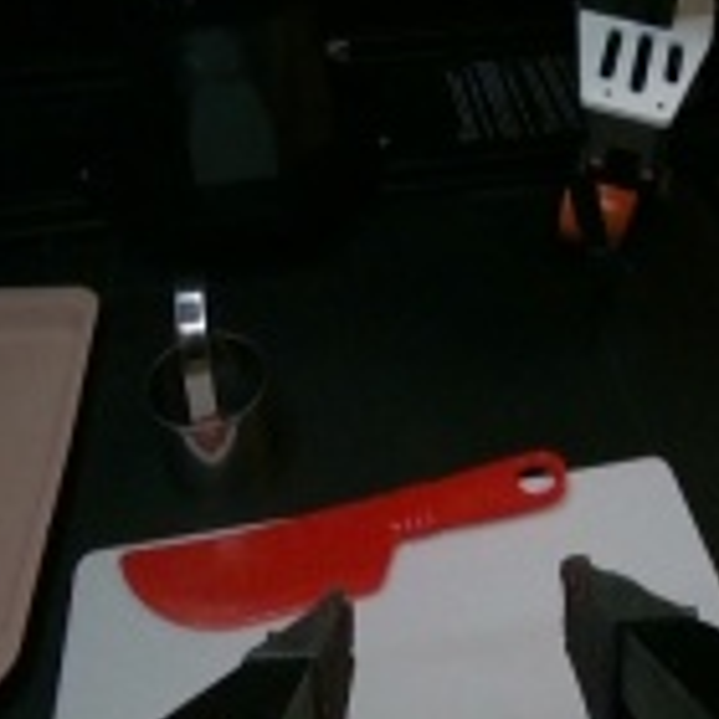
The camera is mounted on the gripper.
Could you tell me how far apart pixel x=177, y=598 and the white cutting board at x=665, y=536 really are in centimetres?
21.8
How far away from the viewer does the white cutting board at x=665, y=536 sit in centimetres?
35.2
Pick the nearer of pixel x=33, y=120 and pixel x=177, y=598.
pixel x=177, y=598
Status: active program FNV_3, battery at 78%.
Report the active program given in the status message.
FNV_3
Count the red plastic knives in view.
One
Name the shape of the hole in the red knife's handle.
Round, roughly oval
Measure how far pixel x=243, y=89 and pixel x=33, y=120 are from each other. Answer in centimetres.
20.6
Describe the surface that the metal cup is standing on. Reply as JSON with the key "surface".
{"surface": "dark, nearly black flat surface"}
